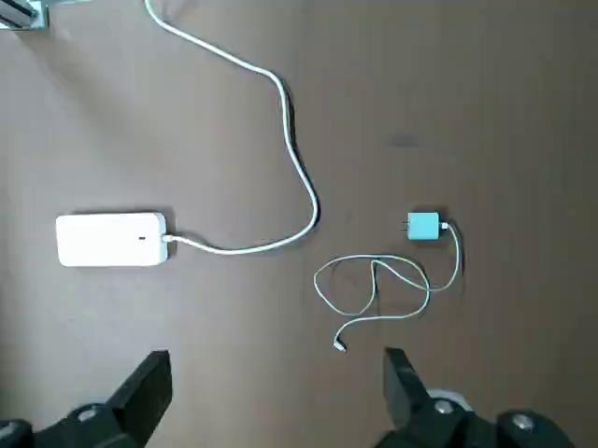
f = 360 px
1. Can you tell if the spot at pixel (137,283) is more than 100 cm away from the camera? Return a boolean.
false
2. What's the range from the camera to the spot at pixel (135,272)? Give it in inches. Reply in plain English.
The depth of the spot at pixel (135,272) is 24.9 in.
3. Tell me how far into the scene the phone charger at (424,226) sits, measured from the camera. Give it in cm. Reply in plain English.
From the viewpoint of this photo, the phone charger at (424,226) is 56.3 cm away.
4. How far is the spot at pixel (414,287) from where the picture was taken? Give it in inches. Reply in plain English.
Along the camera's viewing axis, the spot at pixel (414,287) is 23.6 in out.
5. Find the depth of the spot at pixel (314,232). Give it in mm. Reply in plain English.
Seen from the camera, the spot at pixel (314,232) lies at a depth of 603 mm.
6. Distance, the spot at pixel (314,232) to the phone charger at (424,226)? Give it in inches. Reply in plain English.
Going straight from the spot at pixel (314,232) to the phone charger at (424,226) covers 6.9 in.
